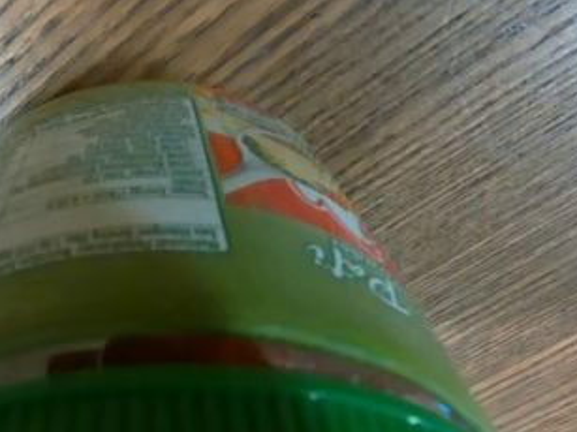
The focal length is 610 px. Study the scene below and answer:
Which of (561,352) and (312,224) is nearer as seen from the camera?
(312,224)

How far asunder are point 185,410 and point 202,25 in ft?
0.200

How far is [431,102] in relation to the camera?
0.102 metres

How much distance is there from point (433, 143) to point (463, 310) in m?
0.037

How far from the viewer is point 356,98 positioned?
9.9 centimetres

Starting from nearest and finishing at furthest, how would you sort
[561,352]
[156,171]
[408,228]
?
[156,171], [408,228], [561,352]

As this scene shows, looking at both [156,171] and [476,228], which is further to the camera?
[476,228]

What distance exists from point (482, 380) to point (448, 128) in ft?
0.195

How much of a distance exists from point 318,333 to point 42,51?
0.059 meters

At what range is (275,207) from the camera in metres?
0.069

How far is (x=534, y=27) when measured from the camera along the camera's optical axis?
3.93 inches

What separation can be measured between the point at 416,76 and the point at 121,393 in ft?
0.238

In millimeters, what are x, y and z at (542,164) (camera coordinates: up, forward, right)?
(9, 112, 41)

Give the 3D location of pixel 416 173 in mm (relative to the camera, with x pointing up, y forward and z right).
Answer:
(7, 108, 20)

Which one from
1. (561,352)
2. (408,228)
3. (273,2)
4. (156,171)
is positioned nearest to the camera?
(156,171)

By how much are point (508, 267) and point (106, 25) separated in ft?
0.276

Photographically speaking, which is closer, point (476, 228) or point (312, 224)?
point (312, 224)

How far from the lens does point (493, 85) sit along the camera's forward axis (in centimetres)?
10.3

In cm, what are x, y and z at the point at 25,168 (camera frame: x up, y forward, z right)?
(0.6, 7.2, -3.3)

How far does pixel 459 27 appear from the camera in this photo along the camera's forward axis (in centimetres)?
9.7

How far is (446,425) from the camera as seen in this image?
0.055 metres

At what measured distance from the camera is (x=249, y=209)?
66 millimetres

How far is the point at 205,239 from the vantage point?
0.194ft
